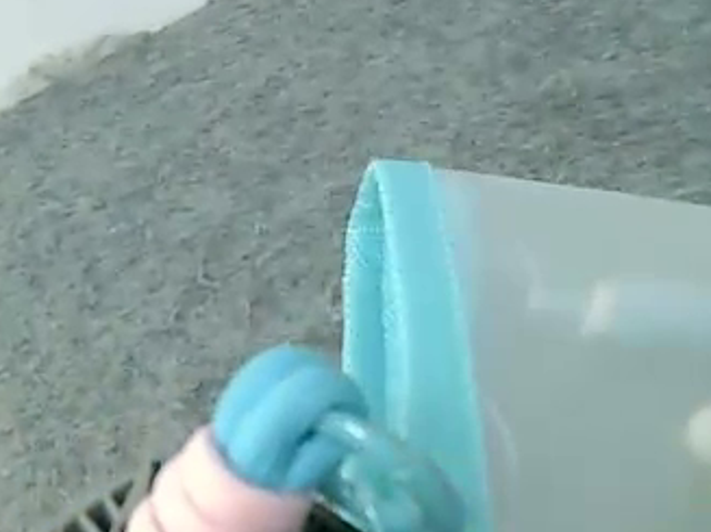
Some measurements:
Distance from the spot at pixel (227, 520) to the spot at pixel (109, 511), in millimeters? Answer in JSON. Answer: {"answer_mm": 18}
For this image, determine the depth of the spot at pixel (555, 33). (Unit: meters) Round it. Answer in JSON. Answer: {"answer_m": 0.33}
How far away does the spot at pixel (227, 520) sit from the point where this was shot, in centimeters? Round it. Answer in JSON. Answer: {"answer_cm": 10}
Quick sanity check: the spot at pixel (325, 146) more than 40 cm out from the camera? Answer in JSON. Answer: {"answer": false}
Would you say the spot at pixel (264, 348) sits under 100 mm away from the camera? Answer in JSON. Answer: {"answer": false}
